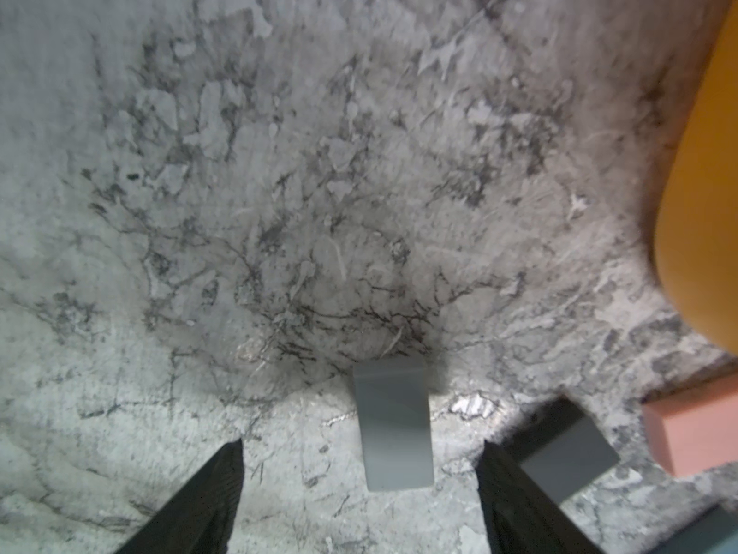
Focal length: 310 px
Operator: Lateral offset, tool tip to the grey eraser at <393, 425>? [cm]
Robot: Right: 1.3 centimetres
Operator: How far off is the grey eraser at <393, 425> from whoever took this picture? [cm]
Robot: Approx. 10.2 centimetres
